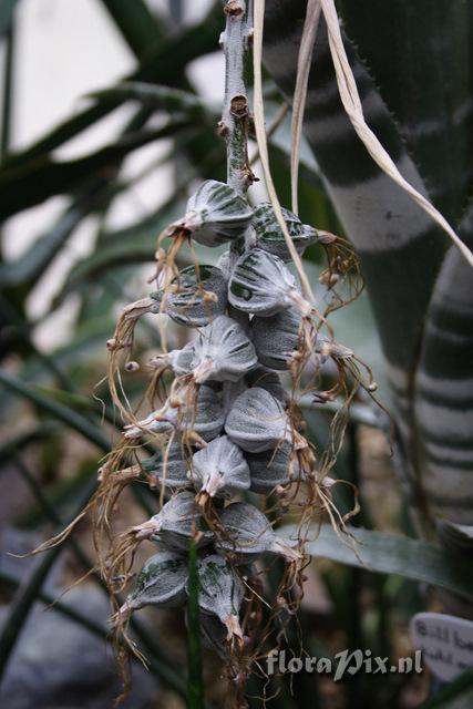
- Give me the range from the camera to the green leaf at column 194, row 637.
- Roughly 38.3 cm.
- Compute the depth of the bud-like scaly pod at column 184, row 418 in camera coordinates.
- Roughly 38.2 cm.
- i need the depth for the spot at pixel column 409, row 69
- Roughly 49.6 cm.
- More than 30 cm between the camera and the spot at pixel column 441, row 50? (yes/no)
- Yes.
